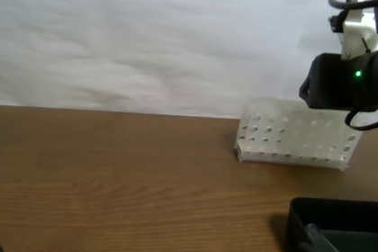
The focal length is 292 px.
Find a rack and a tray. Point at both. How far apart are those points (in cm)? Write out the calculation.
Rack: pixel (295, 135), depth: about 45.8 cm
Tray: pixel (367, 233), depth: about 35.1 cm
Gap across the image: about 13.0 cm
Depth gap = 45.8 - 35.1 = 10.7 cm
Straight-line distance = sqrt(gap across the image^2 + depth gap^2) = sqrt(13.0^2 + 10.7^2) = 16.8 cm
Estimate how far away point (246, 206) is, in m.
0.387
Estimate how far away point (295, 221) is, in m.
0.307
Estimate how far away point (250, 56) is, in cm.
56.9
